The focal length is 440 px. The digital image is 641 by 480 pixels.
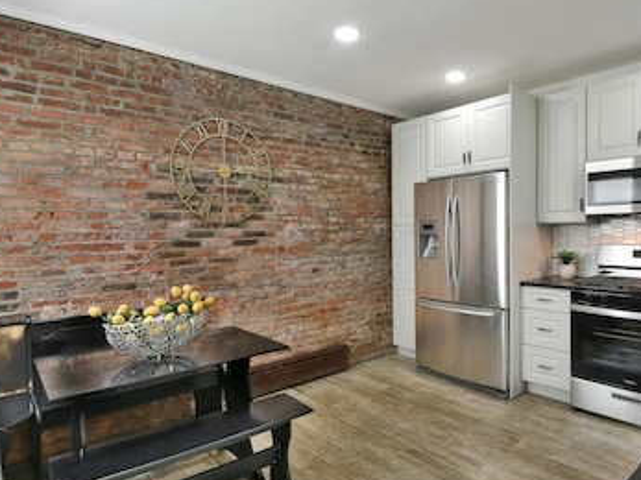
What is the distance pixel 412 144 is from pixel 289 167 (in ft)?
4.04

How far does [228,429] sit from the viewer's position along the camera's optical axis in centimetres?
205

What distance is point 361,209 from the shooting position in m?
4.23

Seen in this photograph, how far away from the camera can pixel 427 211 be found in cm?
384

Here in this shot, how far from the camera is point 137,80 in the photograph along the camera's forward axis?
3.02 m

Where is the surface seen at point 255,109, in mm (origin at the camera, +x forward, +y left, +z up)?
(3549, 490, 1045)

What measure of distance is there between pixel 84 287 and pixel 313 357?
6.11 feet

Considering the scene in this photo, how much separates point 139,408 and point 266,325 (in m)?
1.06

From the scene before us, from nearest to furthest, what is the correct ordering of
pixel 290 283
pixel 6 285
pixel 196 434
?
pixel 196 434 < pixel 6 285 < pixel 290 283

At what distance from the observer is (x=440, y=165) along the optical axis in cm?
381

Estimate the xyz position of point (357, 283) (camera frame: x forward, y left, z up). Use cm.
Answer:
(420, -39, -42)

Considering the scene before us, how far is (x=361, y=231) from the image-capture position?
4225 mm

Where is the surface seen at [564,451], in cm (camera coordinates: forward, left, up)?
(247, -145, -125)

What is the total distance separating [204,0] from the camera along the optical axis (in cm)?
247

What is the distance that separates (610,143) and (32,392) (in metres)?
3.97

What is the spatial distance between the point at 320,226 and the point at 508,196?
63.5 inches

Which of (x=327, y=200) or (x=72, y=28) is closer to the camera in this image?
(x=72, y=28)

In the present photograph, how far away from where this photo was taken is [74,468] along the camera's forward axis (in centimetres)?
180

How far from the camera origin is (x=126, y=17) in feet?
8.83

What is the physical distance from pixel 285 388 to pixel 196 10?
2812 millimetres

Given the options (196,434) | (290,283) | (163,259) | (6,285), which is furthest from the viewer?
(290,283)

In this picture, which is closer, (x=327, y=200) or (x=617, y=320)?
(x=617, y=320)

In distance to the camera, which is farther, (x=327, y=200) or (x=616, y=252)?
(x=327, y=200)
